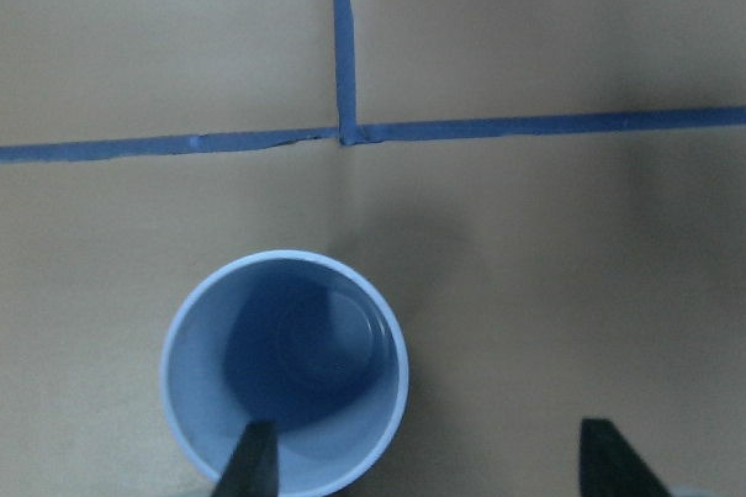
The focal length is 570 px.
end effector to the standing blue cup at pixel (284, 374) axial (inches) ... 4
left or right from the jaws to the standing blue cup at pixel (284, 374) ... left
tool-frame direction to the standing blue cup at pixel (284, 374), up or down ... down
